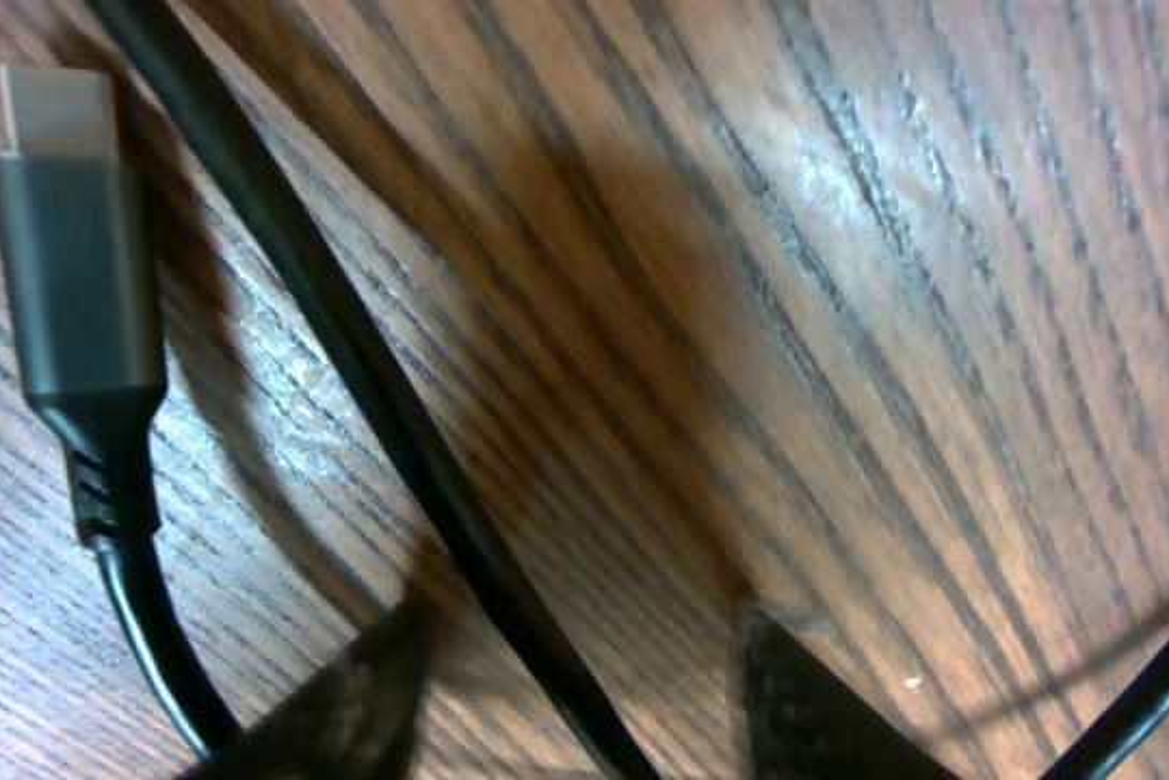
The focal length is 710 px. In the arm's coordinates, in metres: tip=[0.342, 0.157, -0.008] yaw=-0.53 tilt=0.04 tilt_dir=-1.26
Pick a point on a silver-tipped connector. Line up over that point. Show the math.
Silver-tipped connector: at (55, 98)
Where the gripper would land: (581, 640)
Offset right in the picture ≈ -0.047 m
Offset up in the picture ≈ 0.068 m
Picture right, in the arm's axes = (cos(yaw), sin(yaw)) = (cos(-0.53), sin(-0.53)) = (0.863, -0.506)
Picture up, in the arm's axes = (-sin(yaw), cos(yaw)) = (0.506, 0.863)
Move = offset right * picture right + offset up * picture up = -0.047 * (0.863, -0.506) + 0.068 * (0.506, 0.863) = (-0.006, 0.082) m
Goal = tip + move = (0.342, 0.157) + (-0.006, 0.082) = (0.336, 0.239) m
Length of the move = sqrt((-0.006)^2 + 0.082^2) = 0.082 m
Lined up already (within 0.02 m)? 0.082 >= 0.02, so no
